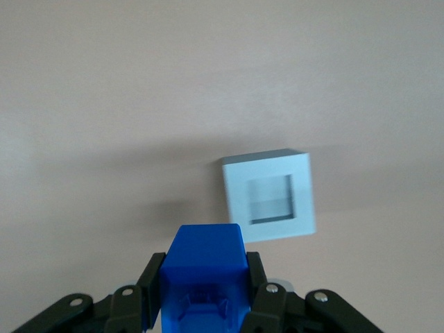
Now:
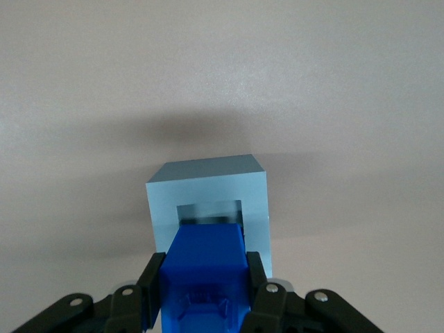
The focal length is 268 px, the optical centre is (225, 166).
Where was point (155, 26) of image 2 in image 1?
[214, 55]
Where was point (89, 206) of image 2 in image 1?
[161, 193]
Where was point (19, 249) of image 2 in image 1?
[105, 230]
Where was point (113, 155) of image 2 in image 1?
[181, 152]
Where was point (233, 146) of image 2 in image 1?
[273, 143]
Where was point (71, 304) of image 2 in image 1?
on the gripper
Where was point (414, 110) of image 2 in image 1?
[412, 111]
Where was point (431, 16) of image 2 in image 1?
[418, 41]
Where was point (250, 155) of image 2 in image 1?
[287, 149]
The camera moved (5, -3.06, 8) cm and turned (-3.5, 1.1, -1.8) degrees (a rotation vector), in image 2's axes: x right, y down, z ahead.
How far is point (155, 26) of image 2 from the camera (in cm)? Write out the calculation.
In image 1: (214, 55)
Lens distortion: small
Corrected for the turn = (214, 55) rotated by (3.5, -1.1, 1.8) degrees = (212, 35)
Disparity in x = 212 - 155 = 57 px
Pixels from centre = 212 - 225 = -13 px
Depth = (focal length * move right - pixels from centre * move ahead) / disparity = (268 * 5 - (-13) * 8) / 57 = (1340 - (-104)) / 57 = 1444 / 57 = 25.3 cm
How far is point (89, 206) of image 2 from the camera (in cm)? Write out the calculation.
In image 1: (161, 193)
Lens distortion: small
Corrected for the turn = (161, 193) rotated by (3.5, -1.1, 1.8) degrees = (155, 175)
Disparity in x = 155 - 89 = 66 px
Pixels from centre = 155 - 225 = -70 px
Depth = (focal length * move right - pixels from centre * move ahead) / disparity = (268 * 5 - (-70) * 8) / 66 = (1340 - (-560)) / 66 = 1900 / 66 = 28.8 cm
